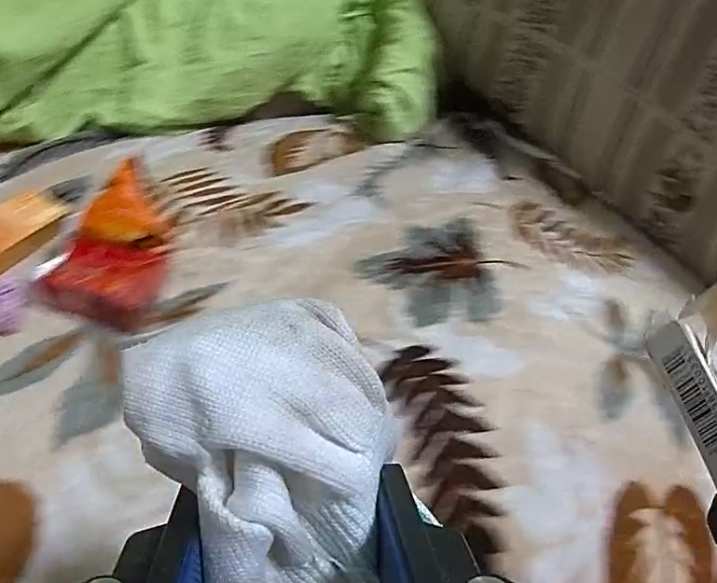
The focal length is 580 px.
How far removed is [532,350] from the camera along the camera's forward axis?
38.6cm

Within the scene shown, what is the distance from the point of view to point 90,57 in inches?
22.37

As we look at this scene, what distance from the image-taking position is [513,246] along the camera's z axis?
1.706 feet

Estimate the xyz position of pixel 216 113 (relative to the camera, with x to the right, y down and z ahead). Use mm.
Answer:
(-163, -213, 642)

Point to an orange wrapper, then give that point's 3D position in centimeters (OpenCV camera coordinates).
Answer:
(125, 202), at (-15.6, -6.2, 36.3)

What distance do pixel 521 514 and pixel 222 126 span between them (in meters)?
0.56

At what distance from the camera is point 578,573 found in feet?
0.79

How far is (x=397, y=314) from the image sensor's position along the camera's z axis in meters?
0.39

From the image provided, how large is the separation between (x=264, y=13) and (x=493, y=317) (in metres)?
0.47

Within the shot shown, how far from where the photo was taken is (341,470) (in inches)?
3.77

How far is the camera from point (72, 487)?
0.23 m

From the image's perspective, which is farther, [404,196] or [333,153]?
[333,153]

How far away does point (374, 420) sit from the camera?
0.10 meters

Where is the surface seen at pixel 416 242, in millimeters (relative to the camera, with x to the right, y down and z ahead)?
(49, -41, 485)

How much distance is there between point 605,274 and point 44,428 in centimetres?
48.2

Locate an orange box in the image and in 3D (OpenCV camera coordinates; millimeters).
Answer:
(4,233), at (-248, -45, 348)

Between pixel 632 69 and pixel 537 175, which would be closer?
pixel 632 69

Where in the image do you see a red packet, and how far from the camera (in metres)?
[105, 276], 0.336 metres

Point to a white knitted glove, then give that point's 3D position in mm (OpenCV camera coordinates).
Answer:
(269, 392), at (-15, 18, 98)

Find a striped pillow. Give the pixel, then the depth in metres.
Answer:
[698,84], 0.495 metres

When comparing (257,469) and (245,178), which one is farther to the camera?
(245,178)

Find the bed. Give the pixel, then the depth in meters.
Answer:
(484, 291), 0.441 meters

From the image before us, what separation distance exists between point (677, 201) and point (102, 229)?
1.843 feet
